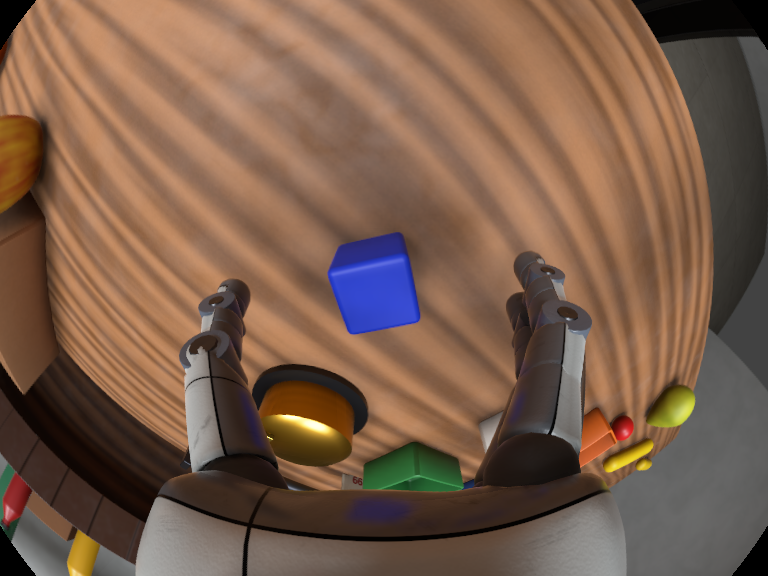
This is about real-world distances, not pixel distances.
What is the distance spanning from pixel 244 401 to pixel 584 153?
24.0 cm

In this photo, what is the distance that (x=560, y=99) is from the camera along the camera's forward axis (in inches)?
5.03

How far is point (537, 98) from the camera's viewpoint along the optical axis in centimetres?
13.0

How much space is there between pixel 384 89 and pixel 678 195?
305 mm

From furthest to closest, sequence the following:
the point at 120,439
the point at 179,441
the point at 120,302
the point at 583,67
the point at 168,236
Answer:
the point at 120,439 → the point at 179,441 → the point at 120,302 → the point at 168,236 → the point at 583,67

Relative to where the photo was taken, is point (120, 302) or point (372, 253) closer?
point (372, 253)

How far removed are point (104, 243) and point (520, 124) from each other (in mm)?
378

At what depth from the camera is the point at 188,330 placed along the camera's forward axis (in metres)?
0.216

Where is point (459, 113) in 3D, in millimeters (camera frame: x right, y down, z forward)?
(46, -107, 139)

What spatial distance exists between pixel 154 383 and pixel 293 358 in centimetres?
24.4

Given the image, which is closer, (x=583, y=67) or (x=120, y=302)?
(x=583, y=67)

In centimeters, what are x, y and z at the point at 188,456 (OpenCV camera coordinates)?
(-20.7, 17.8, 19.6)

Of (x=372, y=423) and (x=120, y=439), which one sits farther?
(x=120, y=439)

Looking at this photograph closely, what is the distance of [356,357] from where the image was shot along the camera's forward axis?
22.7 cm

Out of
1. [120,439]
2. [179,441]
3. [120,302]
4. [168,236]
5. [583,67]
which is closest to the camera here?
[583,67]

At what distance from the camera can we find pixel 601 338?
0.749 feet

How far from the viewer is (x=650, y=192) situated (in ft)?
0.499

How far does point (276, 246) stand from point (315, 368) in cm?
11.4

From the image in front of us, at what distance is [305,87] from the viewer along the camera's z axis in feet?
0.426

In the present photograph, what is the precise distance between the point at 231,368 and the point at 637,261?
32.1 cm

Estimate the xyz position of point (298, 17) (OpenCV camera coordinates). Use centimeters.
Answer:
(-5.4, -17.0, 10.4)

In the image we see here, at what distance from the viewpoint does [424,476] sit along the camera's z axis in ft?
0.836

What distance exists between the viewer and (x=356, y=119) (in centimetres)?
14.2
